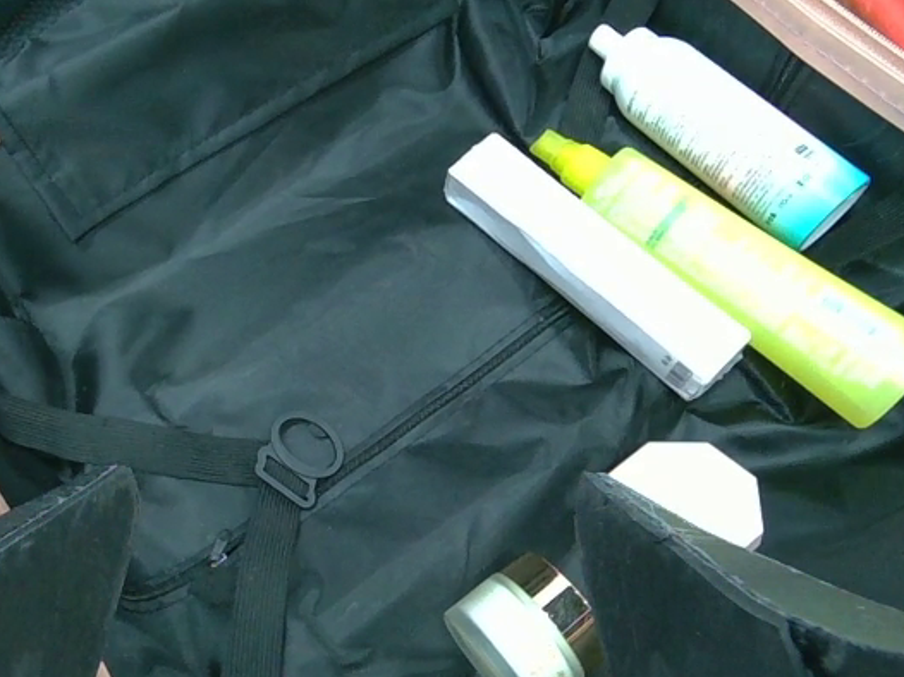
If the white box at pixel <659, 318> stays put, which way does the yellow-green bottle at pixel <836, 339> go to reach it, right or left?

left

So the gripper opens to 29 mm. Is the white box at pixel <659, 318> narrow enough for it?

no

